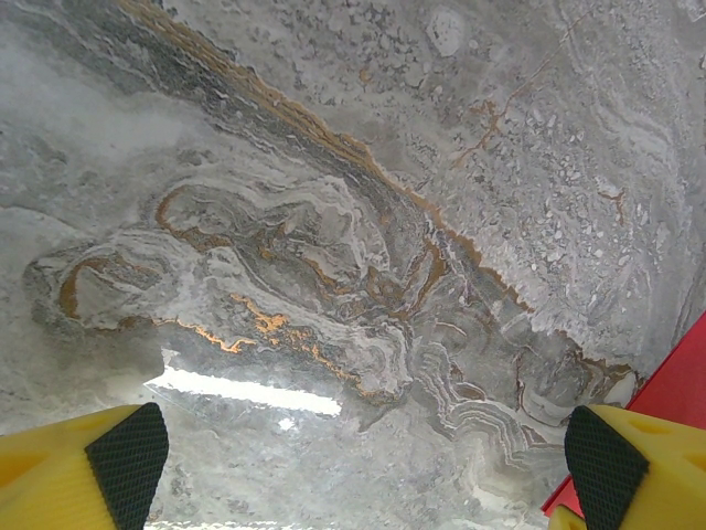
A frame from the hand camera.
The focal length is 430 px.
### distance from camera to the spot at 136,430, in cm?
8.3 centimetres

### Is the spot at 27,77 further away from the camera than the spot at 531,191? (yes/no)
no

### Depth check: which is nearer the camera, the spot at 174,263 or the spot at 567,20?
the spot at 174,263

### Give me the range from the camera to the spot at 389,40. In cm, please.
10.0 centimetres

